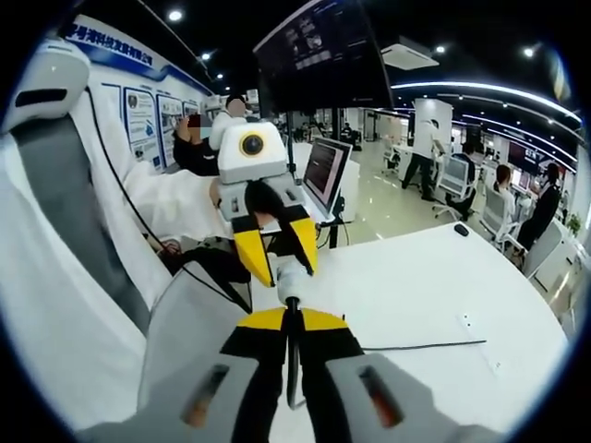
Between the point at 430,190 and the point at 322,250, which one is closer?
the point at 322,250

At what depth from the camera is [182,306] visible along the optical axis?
28.1cm

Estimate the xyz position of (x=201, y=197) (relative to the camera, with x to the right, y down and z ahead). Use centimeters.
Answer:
(-15.2, -4.1, 28.9)

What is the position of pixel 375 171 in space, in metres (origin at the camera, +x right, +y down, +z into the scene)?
(2.006, -1.280, 4.486)

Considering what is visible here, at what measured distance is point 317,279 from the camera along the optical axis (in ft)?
1.952

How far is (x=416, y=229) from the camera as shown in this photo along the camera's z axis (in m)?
2.158

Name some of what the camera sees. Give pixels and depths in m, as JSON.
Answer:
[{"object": "gland", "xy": [291, 279], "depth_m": 0.132}]

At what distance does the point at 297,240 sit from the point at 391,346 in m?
0.428

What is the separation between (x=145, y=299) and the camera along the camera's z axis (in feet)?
0.708

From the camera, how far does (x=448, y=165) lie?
2.041m

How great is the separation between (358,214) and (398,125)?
12.851 feet

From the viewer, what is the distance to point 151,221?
27.9 cm

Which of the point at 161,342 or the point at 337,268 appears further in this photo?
the point at 337,268

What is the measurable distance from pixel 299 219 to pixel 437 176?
3.729 m

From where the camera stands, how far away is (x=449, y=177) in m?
2.071

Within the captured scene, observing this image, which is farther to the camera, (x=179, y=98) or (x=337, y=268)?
(x=179, y=98)

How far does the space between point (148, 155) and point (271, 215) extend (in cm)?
224.6

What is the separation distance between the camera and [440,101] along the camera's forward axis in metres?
3.712
